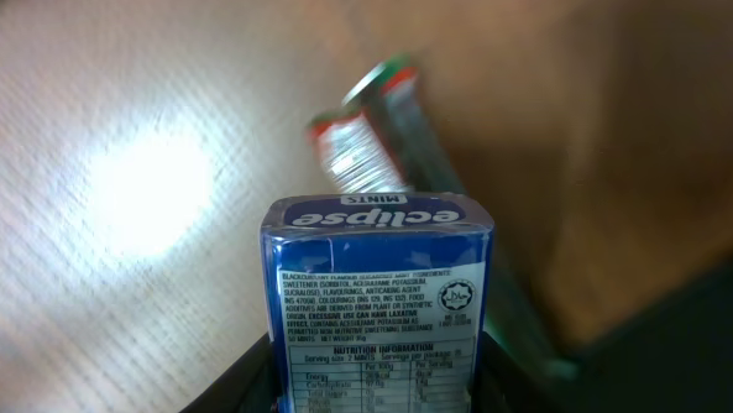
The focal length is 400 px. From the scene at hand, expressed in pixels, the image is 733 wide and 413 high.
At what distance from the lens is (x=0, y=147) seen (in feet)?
0.494

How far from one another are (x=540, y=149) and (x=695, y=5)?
0.068 meters

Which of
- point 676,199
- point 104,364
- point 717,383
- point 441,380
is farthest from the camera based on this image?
point 104,364

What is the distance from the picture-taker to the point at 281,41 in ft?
0.456

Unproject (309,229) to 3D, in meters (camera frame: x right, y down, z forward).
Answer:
(-0.010, 0.004, 0.068)

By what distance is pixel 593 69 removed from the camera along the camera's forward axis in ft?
0.452

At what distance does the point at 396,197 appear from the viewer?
8.3cm

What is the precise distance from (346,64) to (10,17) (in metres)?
0.117

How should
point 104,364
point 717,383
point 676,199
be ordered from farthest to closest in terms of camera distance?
point 104,364 → point 676,199 → point 717,383

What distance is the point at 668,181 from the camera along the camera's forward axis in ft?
0.477

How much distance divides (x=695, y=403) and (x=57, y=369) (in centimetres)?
24.2

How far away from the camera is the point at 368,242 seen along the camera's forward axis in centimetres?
6.5

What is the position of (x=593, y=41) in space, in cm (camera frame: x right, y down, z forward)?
(7.8, -5.7, 13.6)

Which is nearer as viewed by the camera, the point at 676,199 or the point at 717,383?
the point at 717,383

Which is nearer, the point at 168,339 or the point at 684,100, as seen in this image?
the point at 684,100

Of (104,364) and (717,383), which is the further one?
(104,364)

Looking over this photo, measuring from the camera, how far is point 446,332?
0.070 metres

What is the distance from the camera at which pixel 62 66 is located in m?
0.143

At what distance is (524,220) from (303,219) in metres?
0.105

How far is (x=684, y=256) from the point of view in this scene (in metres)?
0.151

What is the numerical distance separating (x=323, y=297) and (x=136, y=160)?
0.118 m

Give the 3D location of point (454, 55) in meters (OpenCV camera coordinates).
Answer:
(0.030, -0.052, 0.138)
